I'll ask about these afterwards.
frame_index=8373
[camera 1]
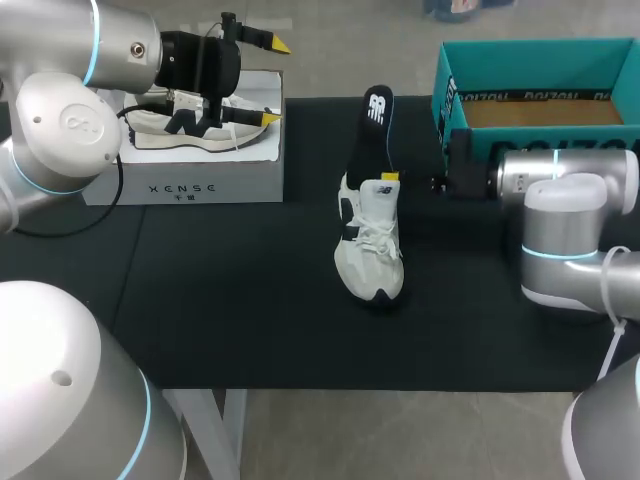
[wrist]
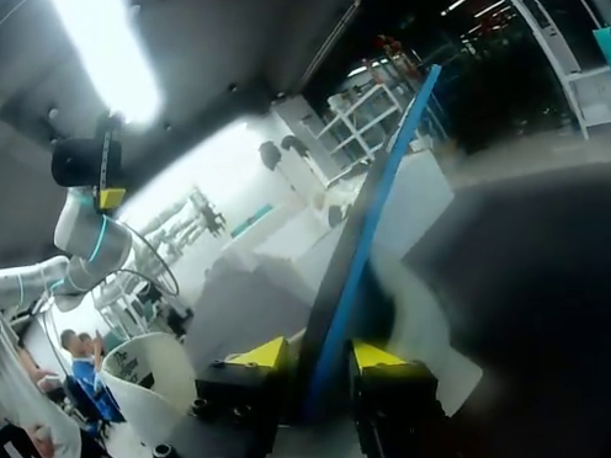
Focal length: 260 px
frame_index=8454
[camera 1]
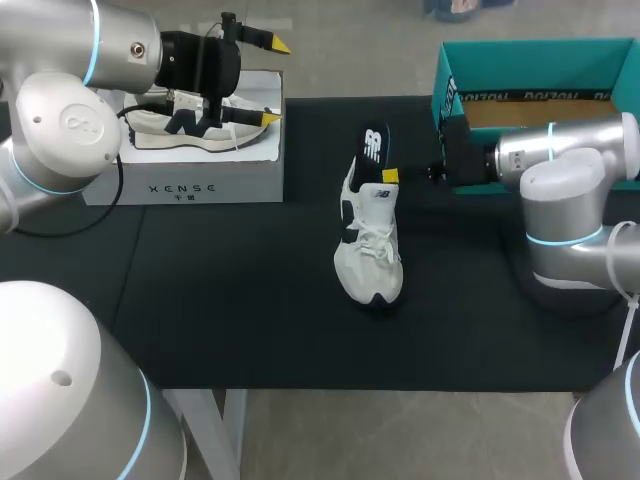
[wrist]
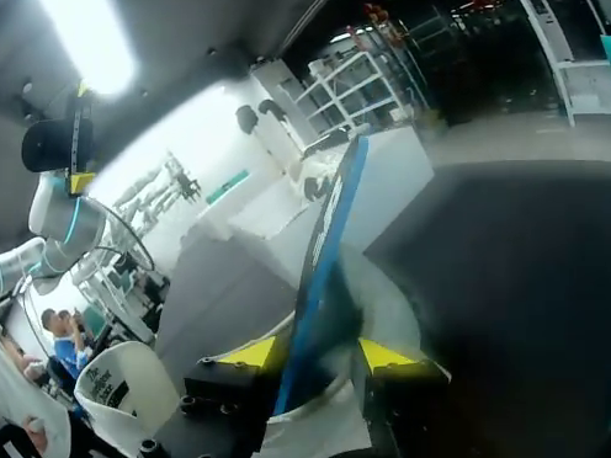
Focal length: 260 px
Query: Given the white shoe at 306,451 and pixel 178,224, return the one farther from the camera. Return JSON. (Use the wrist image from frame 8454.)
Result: {"result": "pixel 178,224"}
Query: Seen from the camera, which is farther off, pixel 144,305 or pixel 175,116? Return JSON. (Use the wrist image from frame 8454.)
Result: {"result": "pixel 175,116"}
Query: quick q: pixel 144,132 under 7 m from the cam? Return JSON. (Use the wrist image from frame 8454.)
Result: {"result": true}
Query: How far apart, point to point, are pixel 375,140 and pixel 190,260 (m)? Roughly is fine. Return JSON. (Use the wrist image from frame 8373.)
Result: {"result_m": 3.6}
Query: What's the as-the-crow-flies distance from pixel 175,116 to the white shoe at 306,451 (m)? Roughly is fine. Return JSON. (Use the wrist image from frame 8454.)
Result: {"result_m": 5.0}
